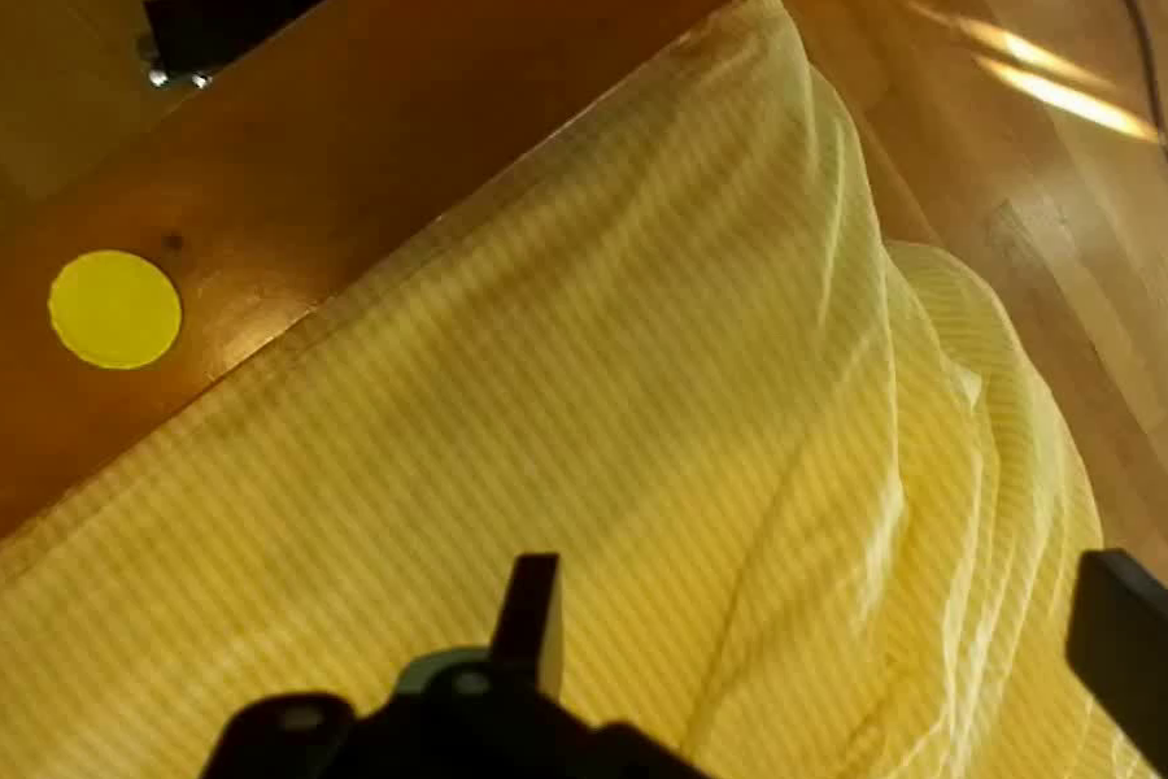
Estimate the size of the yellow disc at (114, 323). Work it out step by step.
Real size: about 4.4 cm
Endpoints: (114, 251), (114, 369)
Size in pixels = 369 - 251 = 118 px
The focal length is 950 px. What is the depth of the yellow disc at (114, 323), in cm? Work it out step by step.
Distance = focal length * real size / size in pixels = 950 * 4.4 / 118 = 35.4 cm
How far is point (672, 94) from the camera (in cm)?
40.0
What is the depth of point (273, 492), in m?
0.384
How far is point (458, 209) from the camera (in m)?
0.387
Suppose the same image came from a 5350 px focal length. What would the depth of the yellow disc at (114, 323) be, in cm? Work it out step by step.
Distance = focal length * real size / size in pixels = 5350 * 4.4 / 118 = 199.5 cm
